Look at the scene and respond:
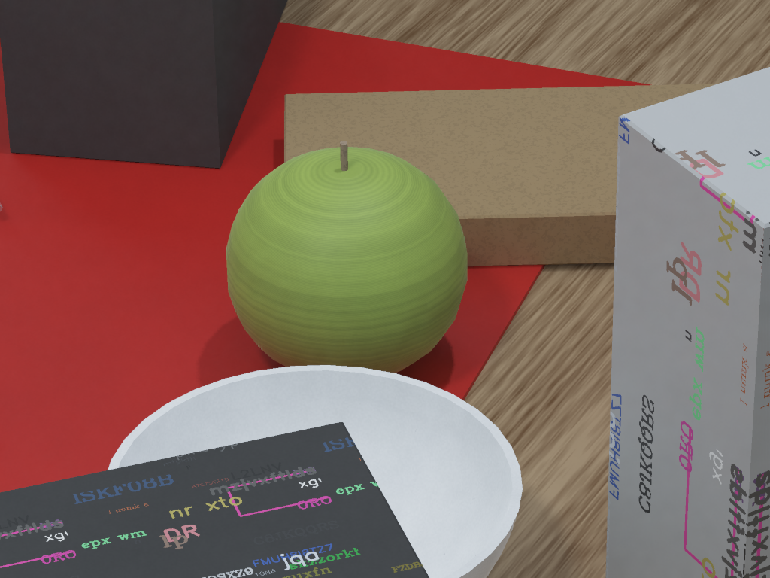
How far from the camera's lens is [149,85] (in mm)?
1232

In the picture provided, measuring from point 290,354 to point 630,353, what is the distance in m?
0.186

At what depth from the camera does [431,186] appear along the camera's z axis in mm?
1111

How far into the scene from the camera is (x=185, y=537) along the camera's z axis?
0.744 meters

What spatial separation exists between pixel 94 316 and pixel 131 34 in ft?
0.385

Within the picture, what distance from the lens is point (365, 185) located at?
1.095m

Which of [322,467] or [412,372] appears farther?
[412,372]

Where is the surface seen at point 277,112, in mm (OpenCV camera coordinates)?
(-41, -68, 1282)

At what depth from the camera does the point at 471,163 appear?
1207 millimetres

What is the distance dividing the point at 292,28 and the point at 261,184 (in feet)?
0.771

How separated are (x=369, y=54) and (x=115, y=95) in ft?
0.416

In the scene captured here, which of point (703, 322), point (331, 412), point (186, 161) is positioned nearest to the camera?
point (703, 322)

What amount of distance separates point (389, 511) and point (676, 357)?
0.631ft

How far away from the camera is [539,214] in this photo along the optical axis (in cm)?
117.8

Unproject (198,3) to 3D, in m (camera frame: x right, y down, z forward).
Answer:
(-0.068, -0.104, 1.209)

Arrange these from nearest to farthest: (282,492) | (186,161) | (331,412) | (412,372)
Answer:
(282,492)
(331,412)
(412,372)
(186,161)

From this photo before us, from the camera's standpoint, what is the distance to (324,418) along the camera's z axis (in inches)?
41.88

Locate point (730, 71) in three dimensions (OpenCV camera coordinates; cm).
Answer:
(13.6, -8.5, 130.7)

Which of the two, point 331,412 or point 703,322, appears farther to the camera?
point 331,412

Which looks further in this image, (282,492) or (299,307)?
(299,307)

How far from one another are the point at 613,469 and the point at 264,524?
246 millimetres

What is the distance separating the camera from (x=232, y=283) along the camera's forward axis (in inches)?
43.69

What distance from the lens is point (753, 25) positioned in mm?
1338
